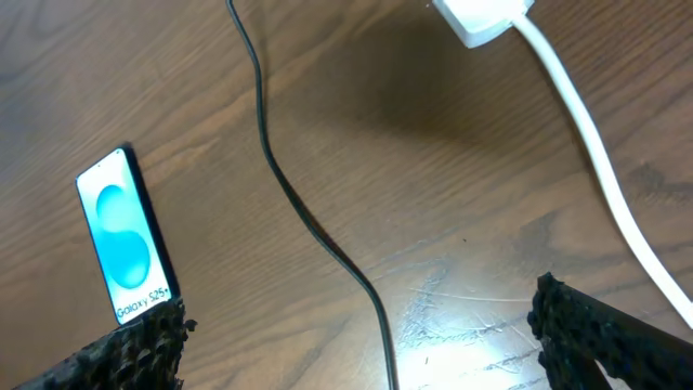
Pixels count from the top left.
Q: how far is the charger at pixel (480, 17) in front of gripper along the direction its pointing
I need it in cm. No need to be exact. Digits only.
A: 17
Q: Work out how much the end effector should move sideways and vertically to point at the charger at pixel (480, 17). I need it in cm. No need to be exact. Digits only. Use signs: + is left and down.
A: [-8, -8]
Q: Fingertips: closer than 14 cm to the phone at pixel (116, 205)? Answer yes or no.
A: no
